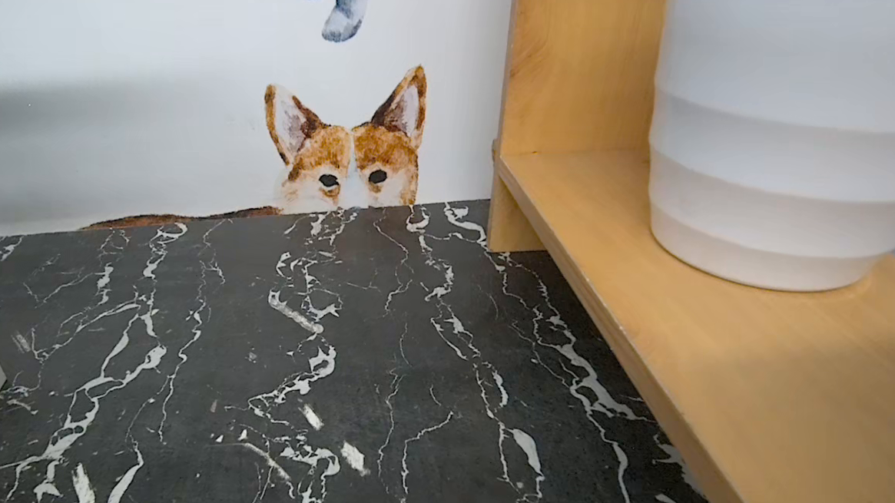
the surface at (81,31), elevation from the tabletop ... 14.2 cm
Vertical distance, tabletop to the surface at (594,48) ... 13.6 cm
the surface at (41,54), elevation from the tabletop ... 12.8 cm
